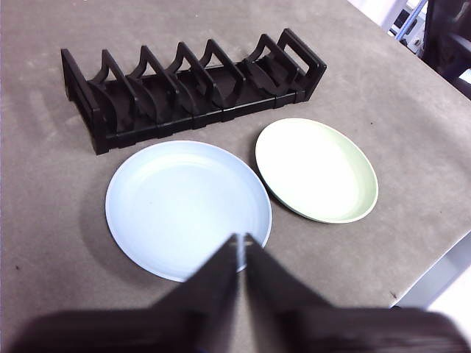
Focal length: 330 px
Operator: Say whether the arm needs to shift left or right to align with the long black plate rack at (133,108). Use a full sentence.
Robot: With respect to the fingers, the long black plate rack at (133,108) is located on the left.
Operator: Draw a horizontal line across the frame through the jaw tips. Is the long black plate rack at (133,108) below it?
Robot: No.
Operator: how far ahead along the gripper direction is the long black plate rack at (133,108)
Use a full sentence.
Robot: The approach-axis offset between the TCP and the long black plate rack at (133,108) is 316 mm.
